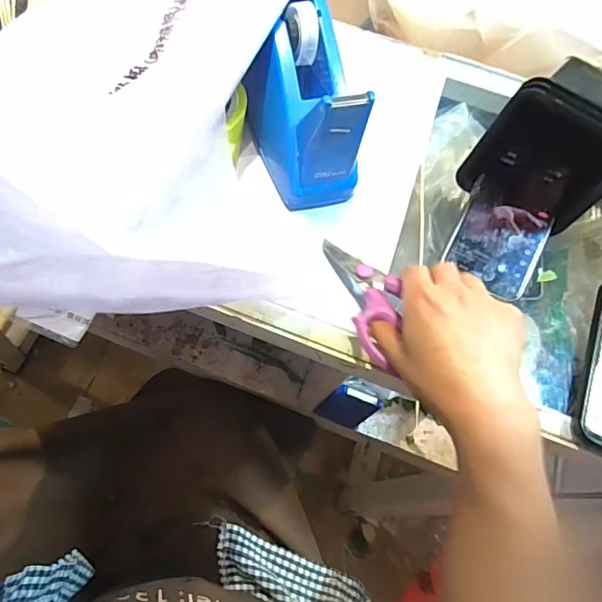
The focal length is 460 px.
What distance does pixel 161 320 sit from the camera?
53.7cm

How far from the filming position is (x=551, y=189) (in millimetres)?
481

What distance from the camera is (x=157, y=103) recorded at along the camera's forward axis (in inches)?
15.01

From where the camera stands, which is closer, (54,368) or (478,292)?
(478,292)

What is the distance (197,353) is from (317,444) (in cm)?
63.0

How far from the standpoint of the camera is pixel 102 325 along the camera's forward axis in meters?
0.511

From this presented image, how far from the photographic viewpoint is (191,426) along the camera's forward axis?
1.619ft

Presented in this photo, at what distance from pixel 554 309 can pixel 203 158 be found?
0.390 metres

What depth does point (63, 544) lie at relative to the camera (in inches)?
17.70

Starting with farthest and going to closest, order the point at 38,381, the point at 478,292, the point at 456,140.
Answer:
the point at 38,381 > the point at 456,140 > the point at 478,292

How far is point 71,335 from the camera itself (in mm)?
329

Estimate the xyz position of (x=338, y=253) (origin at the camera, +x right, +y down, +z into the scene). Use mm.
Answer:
(27, -38, 415)

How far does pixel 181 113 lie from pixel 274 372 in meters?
0.295

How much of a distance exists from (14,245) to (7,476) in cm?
44.0

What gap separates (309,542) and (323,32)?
493 mm

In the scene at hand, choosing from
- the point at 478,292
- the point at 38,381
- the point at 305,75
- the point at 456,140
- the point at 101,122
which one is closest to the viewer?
the point at 478,292

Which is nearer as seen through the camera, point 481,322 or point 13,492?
point 481,322

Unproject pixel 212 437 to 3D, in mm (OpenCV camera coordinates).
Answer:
(-102, 156, 491)

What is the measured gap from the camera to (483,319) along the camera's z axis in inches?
12.14

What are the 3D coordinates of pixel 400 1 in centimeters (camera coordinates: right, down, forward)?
(13.0, -42.4, 73.7)

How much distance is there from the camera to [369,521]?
1.044 m

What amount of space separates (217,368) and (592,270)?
42.3cm

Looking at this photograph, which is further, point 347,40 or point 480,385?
point 347,40
